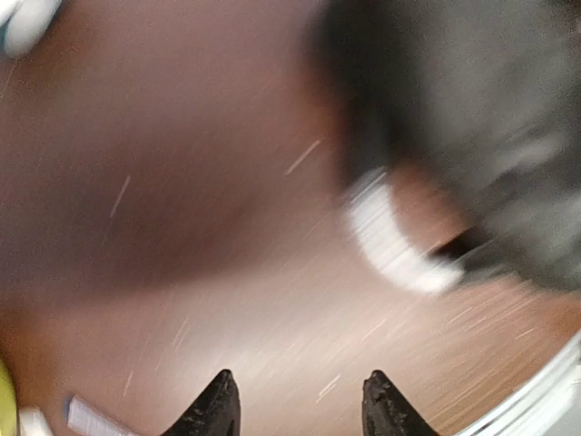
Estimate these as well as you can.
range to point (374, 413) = 0.079m.
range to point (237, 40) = 0.195m.
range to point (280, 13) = 0.204m.
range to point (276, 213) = 0.199m.
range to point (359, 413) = 0.210m.
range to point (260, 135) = 0.198m.
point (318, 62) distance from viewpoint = 0.209m.
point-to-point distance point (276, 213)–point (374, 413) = 0.142m.
